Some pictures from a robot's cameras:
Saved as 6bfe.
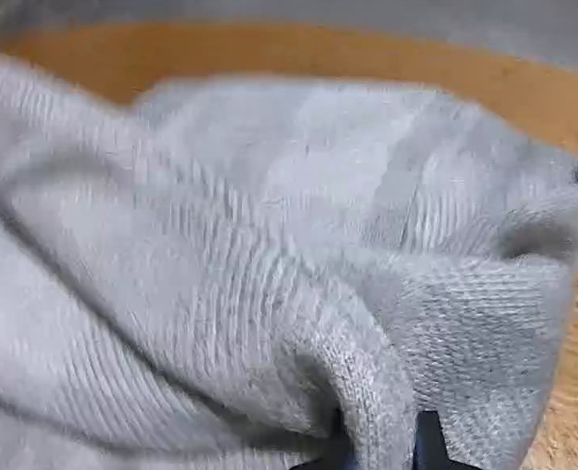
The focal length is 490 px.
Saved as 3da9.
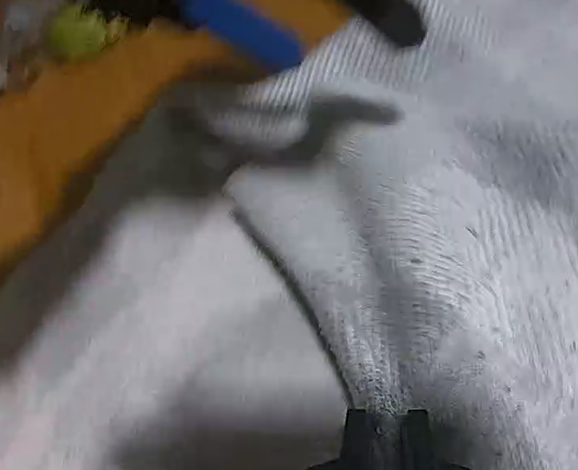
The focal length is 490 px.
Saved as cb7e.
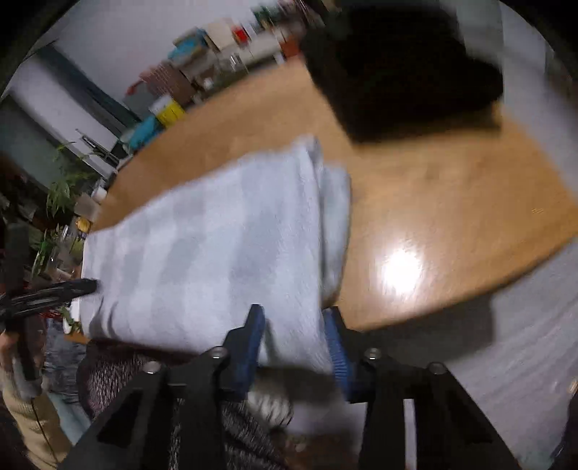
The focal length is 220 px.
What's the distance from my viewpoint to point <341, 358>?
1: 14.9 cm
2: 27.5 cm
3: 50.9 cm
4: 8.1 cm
4
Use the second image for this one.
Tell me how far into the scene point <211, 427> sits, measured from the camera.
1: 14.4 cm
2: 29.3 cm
1
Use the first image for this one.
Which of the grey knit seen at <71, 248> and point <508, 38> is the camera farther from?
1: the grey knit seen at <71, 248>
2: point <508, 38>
2
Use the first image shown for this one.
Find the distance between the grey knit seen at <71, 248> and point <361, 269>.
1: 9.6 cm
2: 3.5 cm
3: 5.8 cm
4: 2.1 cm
1
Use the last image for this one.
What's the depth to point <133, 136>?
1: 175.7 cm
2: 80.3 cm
1
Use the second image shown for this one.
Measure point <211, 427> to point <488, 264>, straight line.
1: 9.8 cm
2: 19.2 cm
1
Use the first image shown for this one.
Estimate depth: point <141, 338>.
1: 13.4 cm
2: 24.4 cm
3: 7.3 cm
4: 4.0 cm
1
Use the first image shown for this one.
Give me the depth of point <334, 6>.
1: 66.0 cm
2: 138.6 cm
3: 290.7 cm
2
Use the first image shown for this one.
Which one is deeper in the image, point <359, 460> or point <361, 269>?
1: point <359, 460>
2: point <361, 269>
2
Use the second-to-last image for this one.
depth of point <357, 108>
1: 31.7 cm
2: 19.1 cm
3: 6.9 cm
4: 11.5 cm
2
